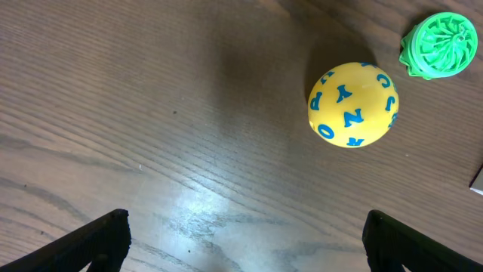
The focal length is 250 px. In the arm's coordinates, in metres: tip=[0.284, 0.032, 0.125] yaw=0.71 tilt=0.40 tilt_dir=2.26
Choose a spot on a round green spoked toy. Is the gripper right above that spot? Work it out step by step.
Round green spoked toy: at (440, 44)
Where the gripper would land: (240, 163)
Gap right in the picture ≈ 0.163 m
Gap up in the picture ≈ 0.104 m
Picture right, in the arm's axes = (cos(yaw), sin(yaw)) = (cos(0.71), sin(0.71)) = (0.758, 0.652)
Picture up, in the arm's axes = (-sin(yaw), cos(yaw)) = (-0.652, 0.758)
Move = gap right × picture right + gap up × picture up = 0.163 × (0.758, 0.652) + 0.104 × (-0.652, 0.758) = (0.056, 0.185) m
Target = tip + move = (0.284, 0.032) + (0.056, 0.185) = (0.340, 0.217) m
Distance to move = √(0.056² + 0.185²) = 0.193 m
Lined up (within 0.02 m)? 0.193 ≥ 0.02, so no
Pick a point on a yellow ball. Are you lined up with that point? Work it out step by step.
Yellow ball: at (352, 98)
Where the gripper would land: (240, 163)
Gap right in the picture ≈ 0.075 m
Gap up in the picture ≈ 0.055 m
Picture right, in the arm's axes = (cos(yaw), sin(yaw)) = (cos(0.71), sin(0.71)) = (0.758, 0.652)
Picture up, in the arm's axes = (-sin(yaw), cos(yaw)) = (-0.652, 0.758)
Move = gap right × picture right + gap up × picture up = 0.075 × (0.758, 0.652) + 0.055 × (-0.652, 0.758) = (0.021, 0.091) m
Target = tip + move = (0.284, 0.032) + (0.021, 0.091) = (0.305, 0.123) m
Distance to move = √(0.021² + 0.091²) = 0.093 m
Lined up (within 0.02 m)? 0.093 ≥ 0.02, so no
